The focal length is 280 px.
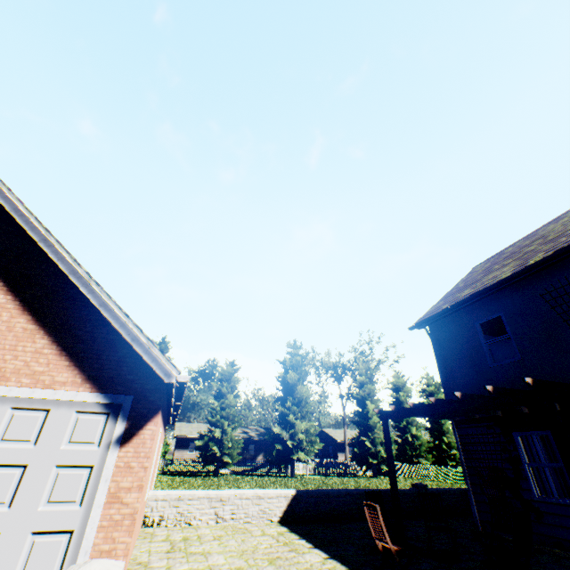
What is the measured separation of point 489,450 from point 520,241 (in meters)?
9.87

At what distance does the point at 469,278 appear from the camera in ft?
45.4

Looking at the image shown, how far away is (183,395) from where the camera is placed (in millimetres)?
7410

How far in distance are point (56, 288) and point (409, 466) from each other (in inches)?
1434

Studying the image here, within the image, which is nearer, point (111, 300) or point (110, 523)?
point (110, 523)

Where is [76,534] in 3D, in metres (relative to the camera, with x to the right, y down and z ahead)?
(-3.55, 4.25, 4.85)

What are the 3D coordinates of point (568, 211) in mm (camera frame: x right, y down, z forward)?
(12286, -3182, 12344)

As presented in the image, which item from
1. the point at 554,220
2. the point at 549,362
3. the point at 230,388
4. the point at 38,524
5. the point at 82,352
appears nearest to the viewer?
the point at 38,524

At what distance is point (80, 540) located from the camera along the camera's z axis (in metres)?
4.84

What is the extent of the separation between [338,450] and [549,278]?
5411cm

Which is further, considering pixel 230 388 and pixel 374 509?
pixel 230 388

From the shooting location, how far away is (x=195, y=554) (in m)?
6.03

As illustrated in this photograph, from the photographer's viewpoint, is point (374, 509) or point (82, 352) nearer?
point (374, 509)

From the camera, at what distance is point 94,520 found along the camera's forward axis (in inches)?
195

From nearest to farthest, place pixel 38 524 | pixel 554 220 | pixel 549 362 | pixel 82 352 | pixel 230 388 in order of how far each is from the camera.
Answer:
pixel 38 524
pixel 82 352
pixel 549 362
pixel 554 220
pixel 230 388

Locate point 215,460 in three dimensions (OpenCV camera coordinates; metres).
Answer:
(-6.42, 16.16, 26.19)

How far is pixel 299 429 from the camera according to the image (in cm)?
2952

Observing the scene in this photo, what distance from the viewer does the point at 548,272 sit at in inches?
329

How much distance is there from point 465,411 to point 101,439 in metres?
9.36

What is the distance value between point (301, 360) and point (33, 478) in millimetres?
29579

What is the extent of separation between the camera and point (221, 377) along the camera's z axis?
98.5ft

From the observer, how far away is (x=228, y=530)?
7941 millimetres

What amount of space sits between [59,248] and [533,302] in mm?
12779
